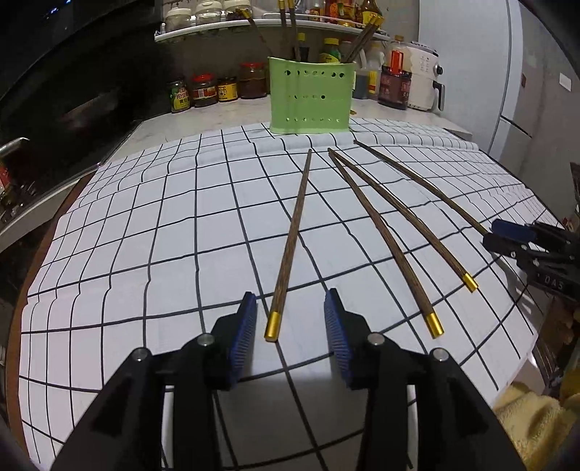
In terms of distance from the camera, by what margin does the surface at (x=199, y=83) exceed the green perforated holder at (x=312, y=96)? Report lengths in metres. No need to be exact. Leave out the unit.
0.24
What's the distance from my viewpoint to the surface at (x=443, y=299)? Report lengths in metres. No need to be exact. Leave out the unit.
0.13
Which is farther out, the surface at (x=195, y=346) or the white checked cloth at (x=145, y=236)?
white checked cloth at (x=145, y=236)
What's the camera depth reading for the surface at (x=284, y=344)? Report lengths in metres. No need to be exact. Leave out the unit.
0.11
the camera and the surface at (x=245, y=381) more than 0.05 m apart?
yes
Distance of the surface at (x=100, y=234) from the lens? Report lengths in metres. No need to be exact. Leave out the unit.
0.17
